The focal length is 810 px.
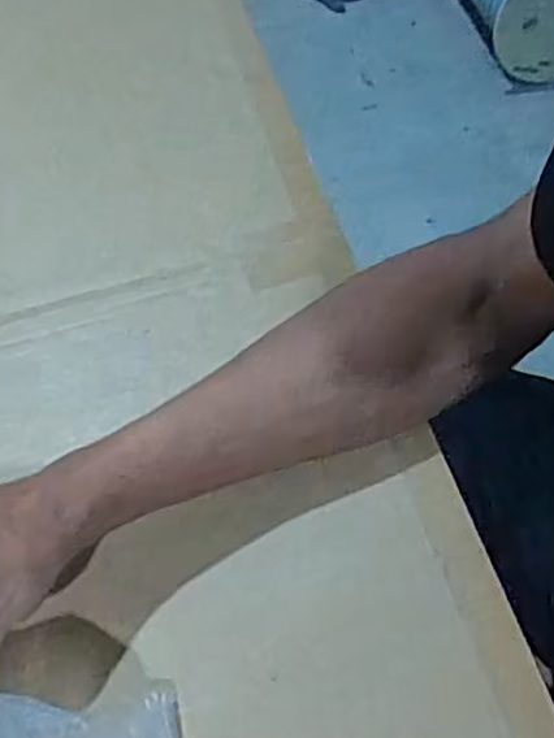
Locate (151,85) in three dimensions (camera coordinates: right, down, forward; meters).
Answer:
(-0.094, -0.212, 0.593)

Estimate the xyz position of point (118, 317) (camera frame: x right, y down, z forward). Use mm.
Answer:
(-98, -32, 501)

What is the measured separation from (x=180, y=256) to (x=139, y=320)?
51mm

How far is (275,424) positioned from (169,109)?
11.83 inches

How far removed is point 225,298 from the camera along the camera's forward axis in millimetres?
504

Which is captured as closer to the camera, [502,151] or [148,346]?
[148,346]

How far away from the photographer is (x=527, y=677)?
0.39 meters

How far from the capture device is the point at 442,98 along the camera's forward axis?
5.150 feet

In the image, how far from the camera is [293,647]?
1.330 ft

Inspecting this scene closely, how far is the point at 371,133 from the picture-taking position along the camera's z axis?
153.8cm

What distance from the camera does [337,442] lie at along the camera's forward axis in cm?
41.9

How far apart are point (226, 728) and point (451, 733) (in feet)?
0.34

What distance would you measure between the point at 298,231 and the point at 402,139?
3.551 ft

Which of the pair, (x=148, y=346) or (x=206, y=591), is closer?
(x=206, y=591)

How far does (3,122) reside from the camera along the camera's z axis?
1.954 feet

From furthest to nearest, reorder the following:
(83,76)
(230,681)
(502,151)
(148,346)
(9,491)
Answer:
(502,151) → (83,76) → (148,346) → (230,681) → (9,491)

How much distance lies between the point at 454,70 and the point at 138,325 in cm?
132.9

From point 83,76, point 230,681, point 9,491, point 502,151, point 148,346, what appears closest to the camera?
point 9,491

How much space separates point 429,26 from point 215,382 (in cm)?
150.3

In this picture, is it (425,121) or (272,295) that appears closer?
(272,295)

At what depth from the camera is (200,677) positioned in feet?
1.30

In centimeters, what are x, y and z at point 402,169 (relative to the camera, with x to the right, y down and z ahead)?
(23.5, -37.5, 149.8)

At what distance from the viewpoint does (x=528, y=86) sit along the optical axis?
1.56 meters
